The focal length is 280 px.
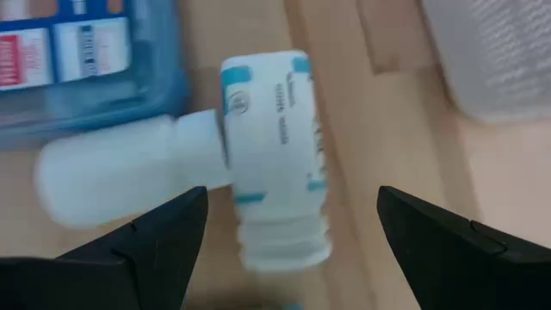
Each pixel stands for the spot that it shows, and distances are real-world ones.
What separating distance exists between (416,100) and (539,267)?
12.0 cm

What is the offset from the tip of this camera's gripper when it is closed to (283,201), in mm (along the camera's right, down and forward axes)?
(-7, -2, -7)

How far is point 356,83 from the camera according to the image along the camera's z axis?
0.15 meters

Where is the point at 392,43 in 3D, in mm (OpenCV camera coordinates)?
(66, -63, 156)

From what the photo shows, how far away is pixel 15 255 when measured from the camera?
130 mm

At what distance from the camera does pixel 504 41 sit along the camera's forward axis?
119 millimetres

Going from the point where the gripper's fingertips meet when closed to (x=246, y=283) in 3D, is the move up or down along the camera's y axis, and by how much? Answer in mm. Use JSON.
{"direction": "down", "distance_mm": 45}

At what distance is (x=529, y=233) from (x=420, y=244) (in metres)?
0.12

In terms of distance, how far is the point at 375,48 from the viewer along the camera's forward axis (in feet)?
0.51

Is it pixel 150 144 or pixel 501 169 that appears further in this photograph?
pixel 501 169

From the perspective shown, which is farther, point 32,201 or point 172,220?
point 32,201

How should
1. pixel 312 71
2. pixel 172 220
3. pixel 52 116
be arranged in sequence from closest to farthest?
pixel 172 220, pixel 52 116, pixel 312 71

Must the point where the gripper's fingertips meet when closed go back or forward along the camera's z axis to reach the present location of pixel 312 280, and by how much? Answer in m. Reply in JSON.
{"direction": "forward", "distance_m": 0.032}

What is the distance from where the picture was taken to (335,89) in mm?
151

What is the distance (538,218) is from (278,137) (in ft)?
0.53

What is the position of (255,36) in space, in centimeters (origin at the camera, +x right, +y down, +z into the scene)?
(-1.0, -6.4, 15.0)

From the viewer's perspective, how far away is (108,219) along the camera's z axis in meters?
0.12

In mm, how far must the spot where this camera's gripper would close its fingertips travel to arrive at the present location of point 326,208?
40

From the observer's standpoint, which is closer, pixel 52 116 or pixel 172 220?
pixel 172 220

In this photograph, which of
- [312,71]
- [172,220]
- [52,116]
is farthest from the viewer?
[312,71]

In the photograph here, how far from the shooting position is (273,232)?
10.4 cm

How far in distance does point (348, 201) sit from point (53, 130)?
0.14 metres

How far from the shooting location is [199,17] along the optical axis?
14.8cm

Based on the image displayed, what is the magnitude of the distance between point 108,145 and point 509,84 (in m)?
0.17

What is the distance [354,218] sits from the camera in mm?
146

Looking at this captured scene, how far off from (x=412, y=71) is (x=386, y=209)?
94mm

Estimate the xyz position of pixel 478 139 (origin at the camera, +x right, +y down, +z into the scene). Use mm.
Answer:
(114, -8, 155)
